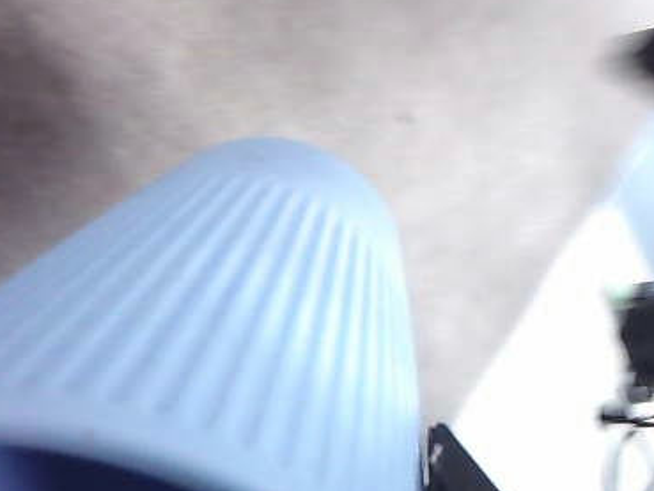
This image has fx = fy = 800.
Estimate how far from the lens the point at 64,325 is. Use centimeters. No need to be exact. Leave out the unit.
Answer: 9
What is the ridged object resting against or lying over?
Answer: The ridged object is over a plain, pale greyish surface.
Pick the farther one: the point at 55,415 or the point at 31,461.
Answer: point at 31,461
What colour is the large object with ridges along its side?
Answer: Light blue.
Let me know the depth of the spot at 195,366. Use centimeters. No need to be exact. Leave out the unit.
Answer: 9
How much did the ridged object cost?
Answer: Can't tell from the photo.
